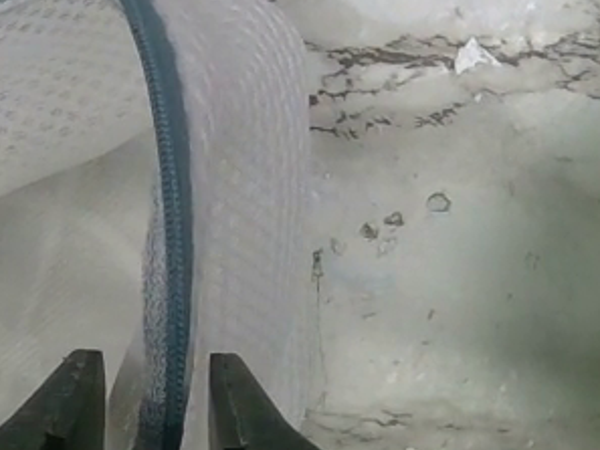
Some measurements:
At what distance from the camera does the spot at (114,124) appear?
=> 20.7 cm
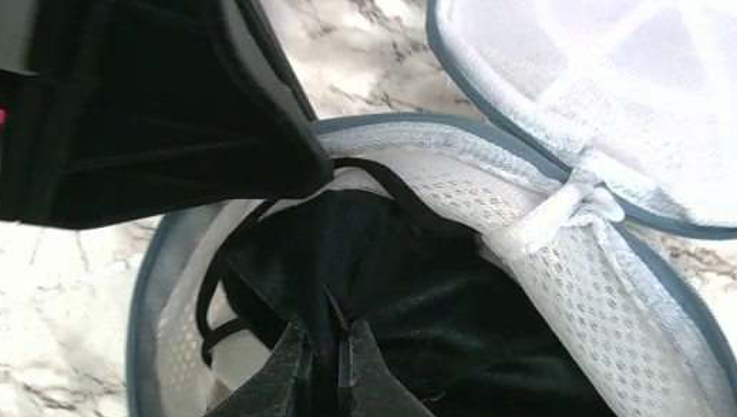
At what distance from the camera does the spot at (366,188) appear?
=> 16.8 cm
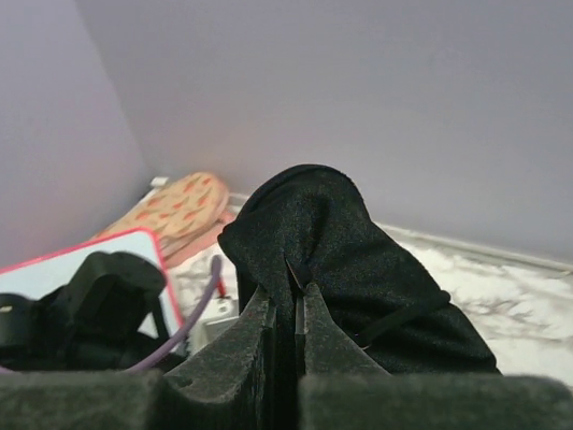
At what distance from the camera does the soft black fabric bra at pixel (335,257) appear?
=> 15.6 cm
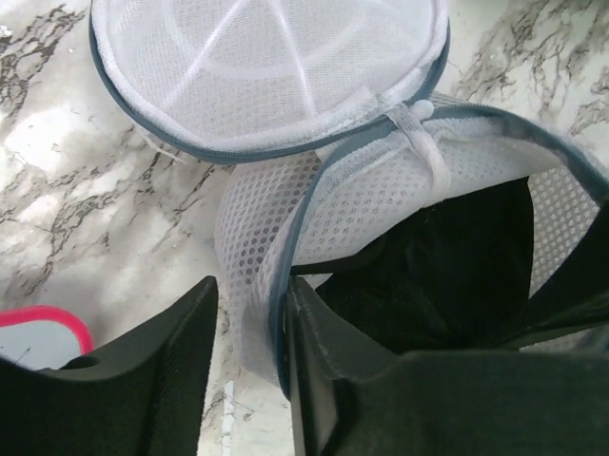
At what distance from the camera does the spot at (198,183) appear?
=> 22.7 cm
